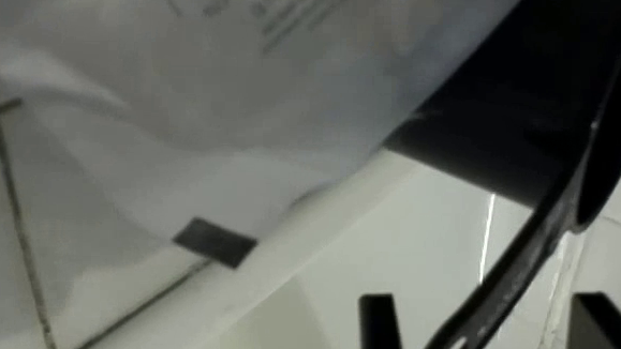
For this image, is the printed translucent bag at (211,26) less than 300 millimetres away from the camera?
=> Yes
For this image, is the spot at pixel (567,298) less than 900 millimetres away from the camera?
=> Yes
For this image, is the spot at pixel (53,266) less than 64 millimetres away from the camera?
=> No
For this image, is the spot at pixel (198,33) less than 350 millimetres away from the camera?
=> Yes
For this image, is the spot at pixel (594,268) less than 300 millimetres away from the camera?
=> No
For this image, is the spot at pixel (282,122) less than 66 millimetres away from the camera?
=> No
